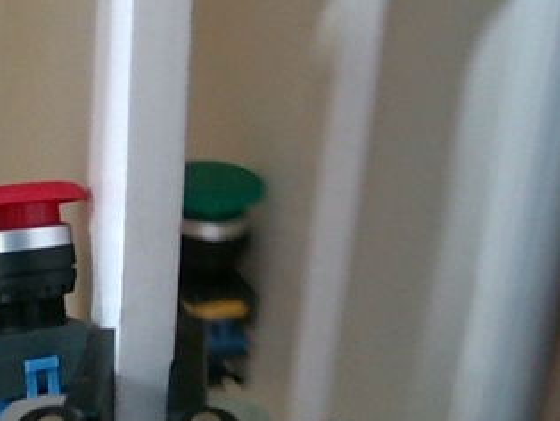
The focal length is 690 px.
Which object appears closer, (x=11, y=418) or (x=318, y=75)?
(x=11, y=418)

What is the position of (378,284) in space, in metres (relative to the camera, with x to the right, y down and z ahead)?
(0.039, 0.029, 0.293)

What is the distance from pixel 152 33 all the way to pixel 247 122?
115mm

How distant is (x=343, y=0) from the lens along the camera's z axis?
7.29 inches

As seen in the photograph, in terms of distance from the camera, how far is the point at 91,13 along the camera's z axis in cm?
15.4

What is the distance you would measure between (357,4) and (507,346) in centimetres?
12.8

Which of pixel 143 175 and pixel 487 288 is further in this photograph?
pixel 487 288

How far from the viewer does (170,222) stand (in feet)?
0.459

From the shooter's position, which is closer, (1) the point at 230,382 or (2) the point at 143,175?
(2) the point at 143,175

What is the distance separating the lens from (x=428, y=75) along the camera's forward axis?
0.255 m

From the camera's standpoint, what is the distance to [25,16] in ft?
0.836

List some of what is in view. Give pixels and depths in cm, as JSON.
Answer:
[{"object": "red-capped button", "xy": [20, 236], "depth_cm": 15.1}, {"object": "green-capped button", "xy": [223, 200], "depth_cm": 23.1}, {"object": "drawer", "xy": [150, 56], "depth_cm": 12.9}]

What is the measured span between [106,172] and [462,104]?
0.469ft

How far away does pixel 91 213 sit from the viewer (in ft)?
0.510

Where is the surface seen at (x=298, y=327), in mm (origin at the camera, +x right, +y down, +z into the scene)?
(5, 34, 212)

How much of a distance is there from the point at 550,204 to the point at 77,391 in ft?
0.529

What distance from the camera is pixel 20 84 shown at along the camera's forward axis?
273mm

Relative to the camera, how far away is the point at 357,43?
18.8 centimetres
